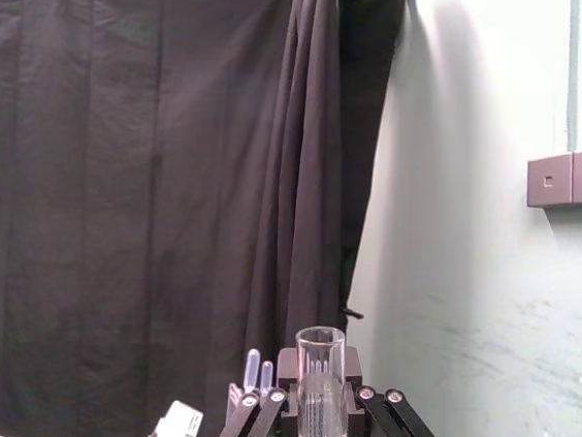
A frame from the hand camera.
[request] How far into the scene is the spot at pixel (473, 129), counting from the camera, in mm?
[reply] The camera is 968 mm from the spot at pixel (473, 129).
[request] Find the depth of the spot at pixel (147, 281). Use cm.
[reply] 115.3 cm from the camera.
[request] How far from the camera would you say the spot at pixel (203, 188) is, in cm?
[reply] It's 118.3 cm away.
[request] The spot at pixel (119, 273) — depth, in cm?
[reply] 114.5 cm or so.
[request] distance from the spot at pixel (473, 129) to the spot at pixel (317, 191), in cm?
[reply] Approximately 40.9 cm.
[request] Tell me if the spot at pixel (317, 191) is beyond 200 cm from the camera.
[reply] No
